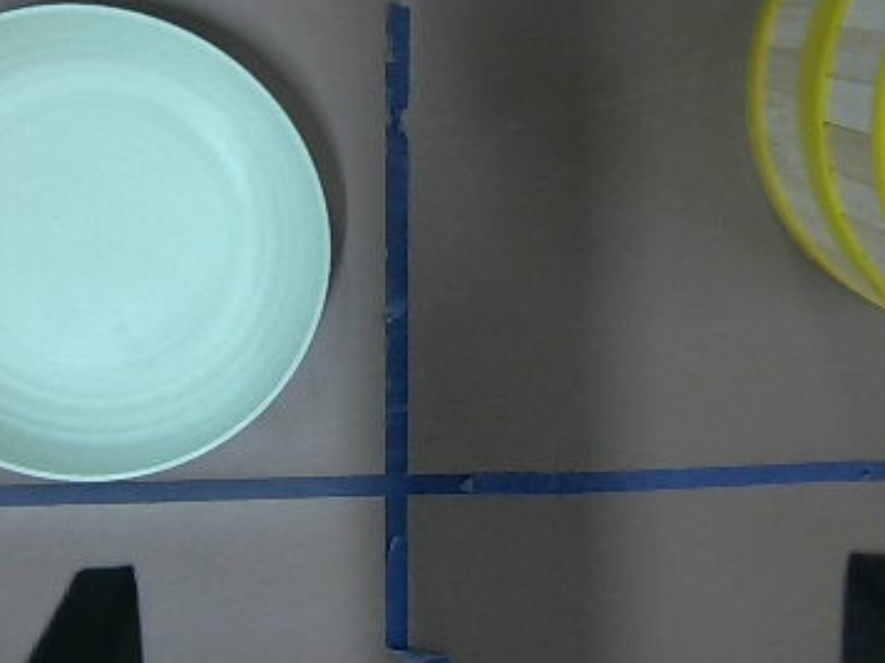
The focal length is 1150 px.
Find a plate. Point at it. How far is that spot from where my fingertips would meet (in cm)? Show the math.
Where the fingertips would meet: pixel (484, 593), depth ≈ 16.0 cm
Plate: pixel (80, 249), depth ≈ 49.3 cm
Forward = object depth - fingertip depth = 49.3 - 16.0 = 33.3 cm
Right of the fingertips ≈ -14.7 cm
Down from the fingertips ≈ -2.8 cm
Straight-line distance = sqrt(forward^2 + right^2 + down^2) = sqrt(33.3^2 + (-14.7)^2 + (-2.8)^2) = 36.5 cm
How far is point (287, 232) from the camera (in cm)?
49.4
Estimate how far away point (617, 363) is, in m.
0.525
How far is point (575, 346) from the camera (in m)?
0.522
